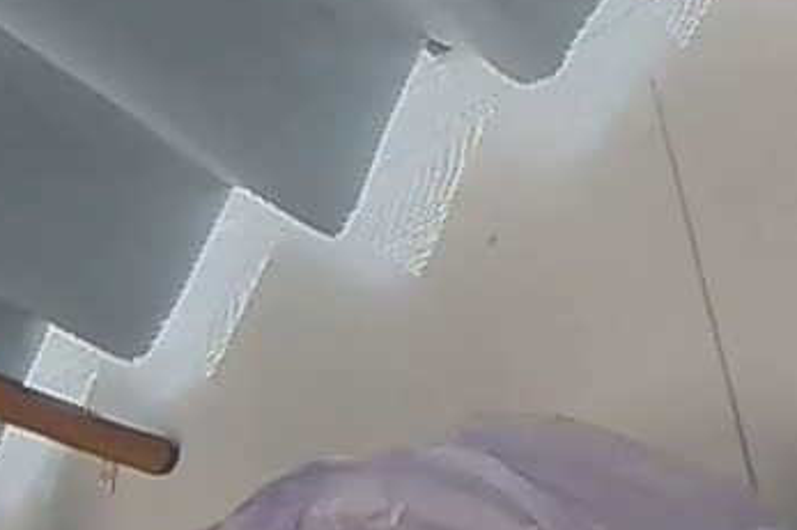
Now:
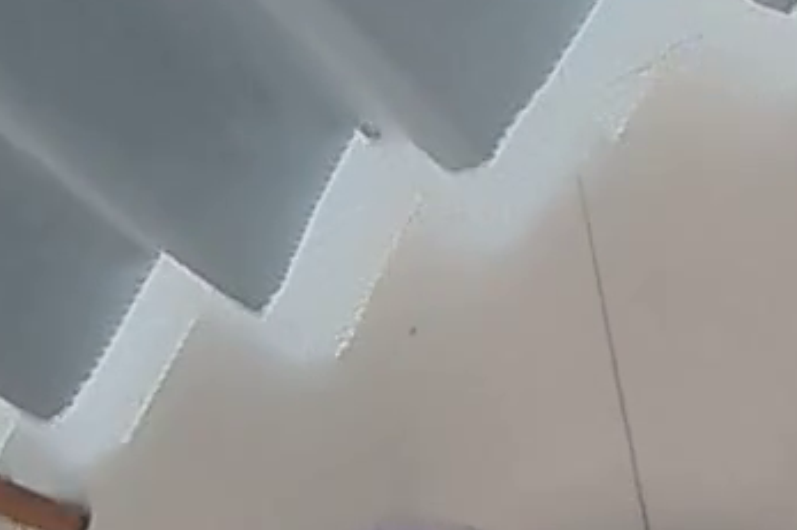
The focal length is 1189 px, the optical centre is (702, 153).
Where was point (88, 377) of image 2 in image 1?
[169, 313]
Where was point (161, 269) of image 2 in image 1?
[236, 199]
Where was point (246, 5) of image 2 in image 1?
out of view
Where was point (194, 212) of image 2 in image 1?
[264, 138]
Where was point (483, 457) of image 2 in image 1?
[569, 364]
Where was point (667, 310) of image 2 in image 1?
[748, 206]
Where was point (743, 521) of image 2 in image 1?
out of view
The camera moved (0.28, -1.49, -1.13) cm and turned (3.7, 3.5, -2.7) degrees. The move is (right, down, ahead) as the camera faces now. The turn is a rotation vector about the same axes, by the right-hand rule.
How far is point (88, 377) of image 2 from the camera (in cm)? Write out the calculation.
Match in image 1: (169, 313)
Lens distortion: too large to triangulate
Depth ≈ 75.2 cm
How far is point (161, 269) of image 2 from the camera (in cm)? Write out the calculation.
Match in image 1: (236, 199)
Lens distortion: too large to triangulate
Depth ≈ 80.1 cm
